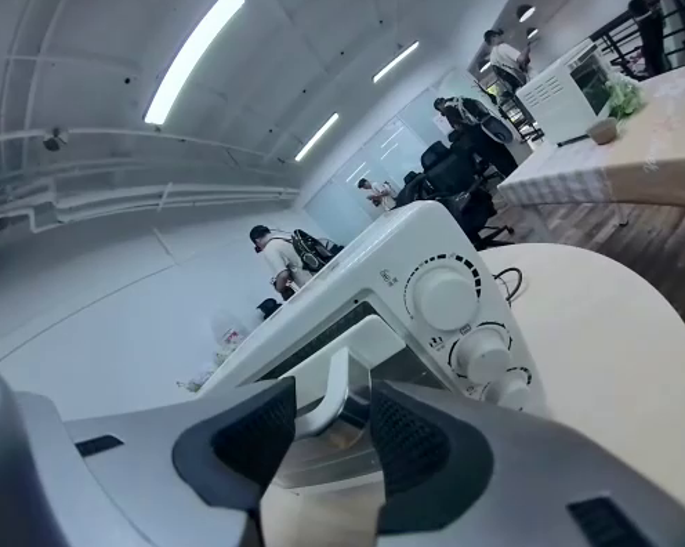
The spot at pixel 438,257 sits 12 centimeters from the camera.
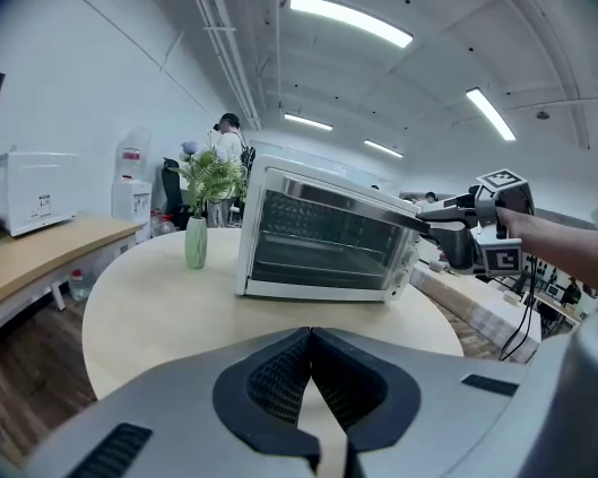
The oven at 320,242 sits 34 centimeters from the camera.
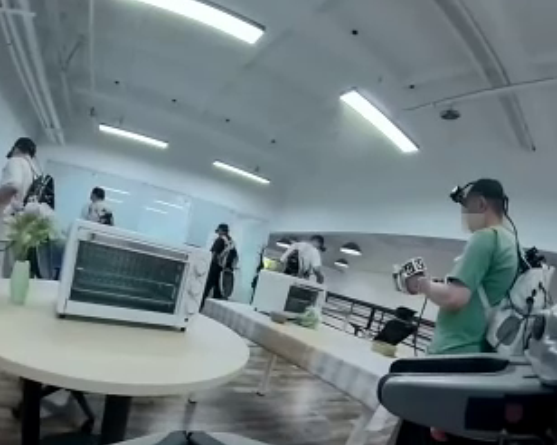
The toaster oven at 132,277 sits 72 centimeters from the camera.
